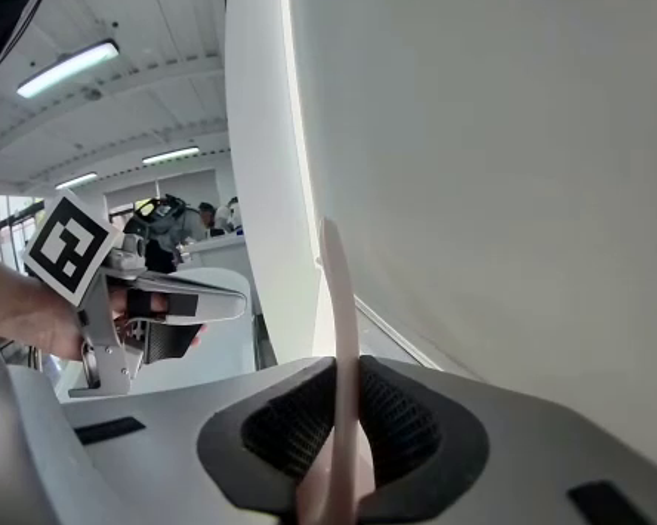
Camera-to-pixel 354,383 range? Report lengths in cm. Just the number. 10
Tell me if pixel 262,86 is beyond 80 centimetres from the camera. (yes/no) No.
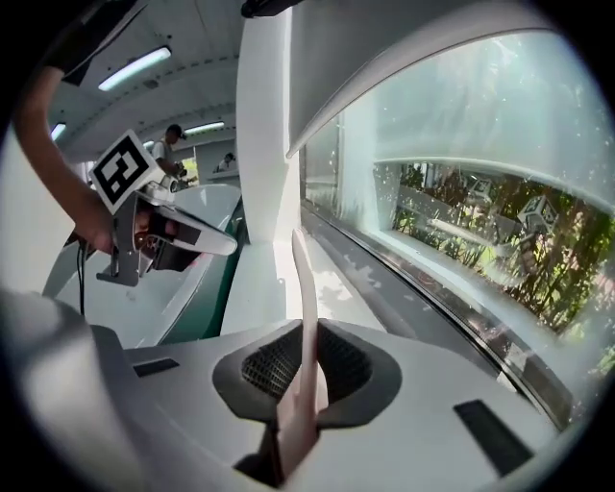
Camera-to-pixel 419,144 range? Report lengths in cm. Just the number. 31
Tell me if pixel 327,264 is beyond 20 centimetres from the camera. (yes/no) Yes.
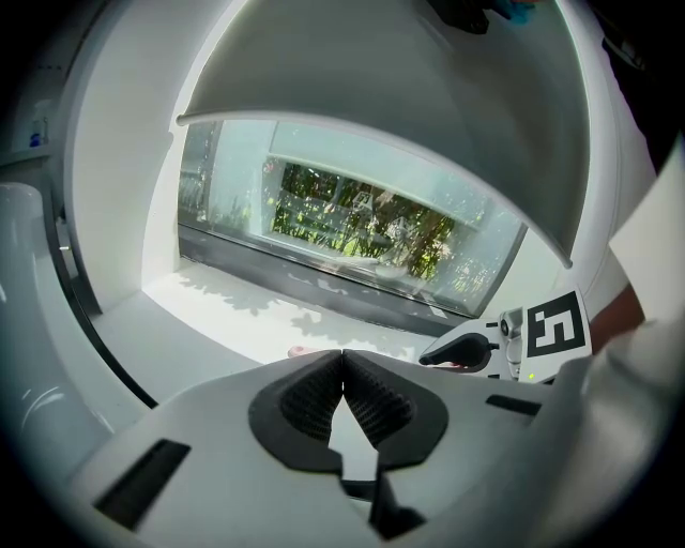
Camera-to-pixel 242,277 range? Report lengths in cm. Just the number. 35
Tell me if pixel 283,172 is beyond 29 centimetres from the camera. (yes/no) Yes.
